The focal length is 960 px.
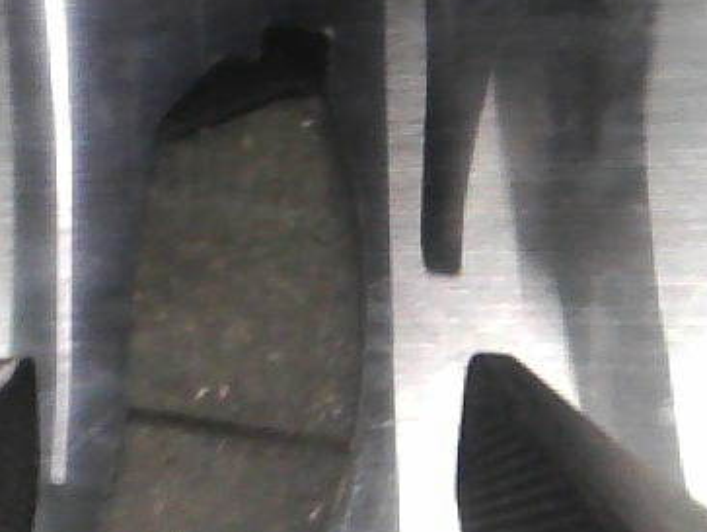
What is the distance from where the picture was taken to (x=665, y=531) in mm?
86

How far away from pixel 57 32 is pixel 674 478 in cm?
12.1

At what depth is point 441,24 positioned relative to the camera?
0.472 feet

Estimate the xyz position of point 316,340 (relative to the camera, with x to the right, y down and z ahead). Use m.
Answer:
(-0.006, 0.011, 0.149)

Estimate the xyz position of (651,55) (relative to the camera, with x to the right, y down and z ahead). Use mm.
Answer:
(44, -31, 147)

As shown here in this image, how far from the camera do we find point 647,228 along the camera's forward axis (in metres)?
0.154

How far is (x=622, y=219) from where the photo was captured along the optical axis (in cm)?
15.4

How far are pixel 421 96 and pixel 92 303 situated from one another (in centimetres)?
6.5

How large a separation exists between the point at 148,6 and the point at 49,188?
3.4 centimetres

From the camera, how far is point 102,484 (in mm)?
174

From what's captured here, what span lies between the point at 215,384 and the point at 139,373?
1.2 centimetres

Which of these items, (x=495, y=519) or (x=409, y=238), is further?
(x=409, y=238)

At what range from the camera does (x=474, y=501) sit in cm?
11.7

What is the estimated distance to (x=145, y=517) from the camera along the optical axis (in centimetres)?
15.7

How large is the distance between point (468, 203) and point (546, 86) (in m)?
0.021

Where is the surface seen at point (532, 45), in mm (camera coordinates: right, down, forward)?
(27, -33, 146)

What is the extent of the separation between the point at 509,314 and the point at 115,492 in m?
0.069

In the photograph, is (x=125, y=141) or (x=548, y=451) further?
(x=125, y=141)

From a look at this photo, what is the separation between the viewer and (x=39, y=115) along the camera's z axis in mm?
150

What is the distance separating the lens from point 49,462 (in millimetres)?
172
